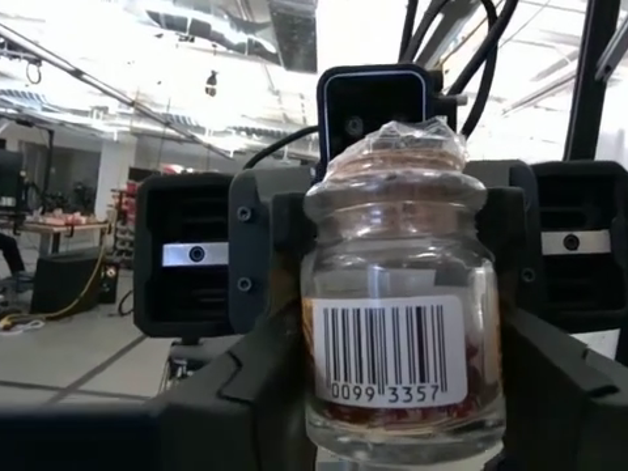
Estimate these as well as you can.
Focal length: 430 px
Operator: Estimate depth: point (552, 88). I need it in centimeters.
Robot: 427.8 centimeters
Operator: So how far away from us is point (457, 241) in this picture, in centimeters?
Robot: 8.0 centimeters
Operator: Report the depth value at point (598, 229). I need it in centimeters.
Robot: 14.3 centimeters
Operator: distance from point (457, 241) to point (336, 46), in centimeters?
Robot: 465.3 centimeters
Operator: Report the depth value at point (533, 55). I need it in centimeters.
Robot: 405.7 centimeters
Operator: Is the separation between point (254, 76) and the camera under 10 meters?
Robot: yes
